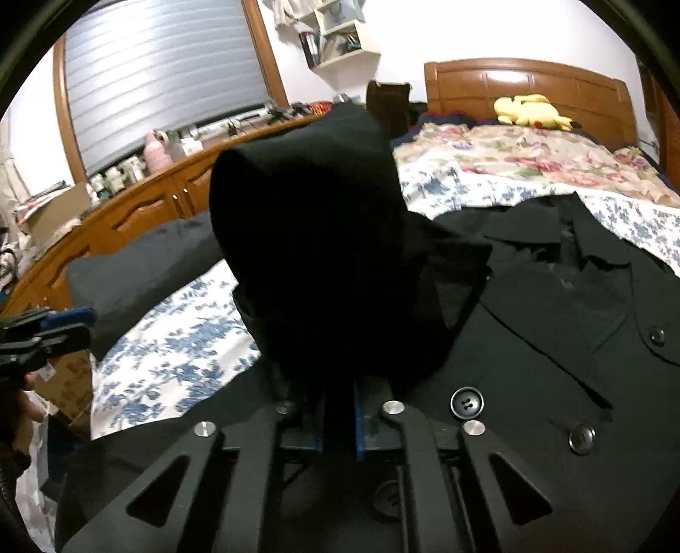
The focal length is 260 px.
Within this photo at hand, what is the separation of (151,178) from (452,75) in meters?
1.734

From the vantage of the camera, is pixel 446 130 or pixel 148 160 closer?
pixel 148 160

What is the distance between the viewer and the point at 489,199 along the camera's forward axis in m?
0.483

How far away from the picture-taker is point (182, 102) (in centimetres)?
105.2

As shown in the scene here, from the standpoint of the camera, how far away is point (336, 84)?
170.8cm

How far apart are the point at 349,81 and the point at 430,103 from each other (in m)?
0.750

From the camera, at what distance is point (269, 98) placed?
145.3 centimetres

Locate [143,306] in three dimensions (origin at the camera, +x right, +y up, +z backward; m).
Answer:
(-0.326, -0.028, -0.351)

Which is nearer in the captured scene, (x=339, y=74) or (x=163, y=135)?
(x=163, y=135)

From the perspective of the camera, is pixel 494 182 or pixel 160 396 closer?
pixel 160 396

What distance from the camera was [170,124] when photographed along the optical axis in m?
1.066

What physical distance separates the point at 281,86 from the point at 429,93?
1000mm

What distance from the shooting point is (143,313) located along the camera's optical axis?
35.0cm

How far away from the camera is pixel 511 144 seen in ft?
2.891

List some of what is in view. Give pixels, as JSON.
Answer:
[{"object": "black buttoned coat", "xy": [553, 332]}]

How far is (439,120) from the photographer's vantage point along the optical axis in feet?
4.154

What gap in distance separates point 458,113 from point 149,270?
5.531 ft

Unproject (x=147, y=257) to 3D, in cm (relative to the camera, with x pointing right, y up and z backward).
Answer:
(-35.8, 6.0, -39.4)
